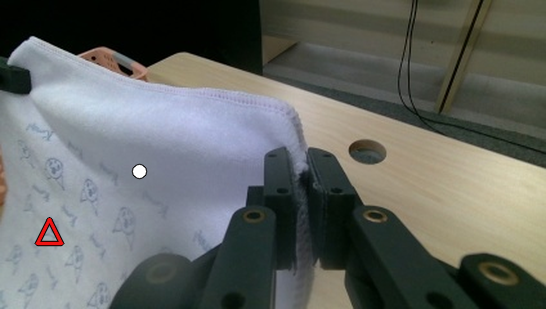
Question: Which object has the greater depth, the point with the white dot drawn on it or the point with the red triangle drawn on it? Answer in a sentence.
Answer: Of the two, the point with the white dot drawn on it and the point with the red triangle drawn on it, the farther is the point with the red triangle drawn on it.

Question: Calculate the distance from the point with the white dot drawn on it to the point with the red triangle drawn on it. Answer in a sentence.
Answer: Going straight from the point with the white dot drawn on it to the point with the red triangle drawn on it covers 10.4cm.

